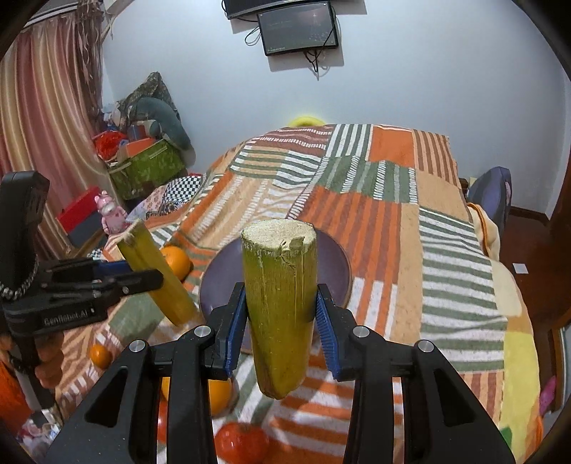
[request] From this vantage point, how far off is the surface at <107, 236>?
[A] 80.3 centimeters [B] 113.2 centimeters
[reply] A
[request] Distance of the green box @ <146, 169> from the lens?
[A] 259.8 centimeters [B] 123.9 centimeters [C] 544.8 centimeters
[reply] B
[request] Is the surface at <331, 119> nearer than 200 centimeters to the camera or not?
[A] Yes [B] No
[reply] A
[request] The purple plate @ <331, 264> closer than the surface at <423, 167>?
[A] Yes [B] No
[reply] A
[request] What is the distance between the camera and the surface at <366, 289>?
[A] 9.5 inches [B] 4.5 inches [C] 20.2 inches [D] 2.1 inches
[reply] A
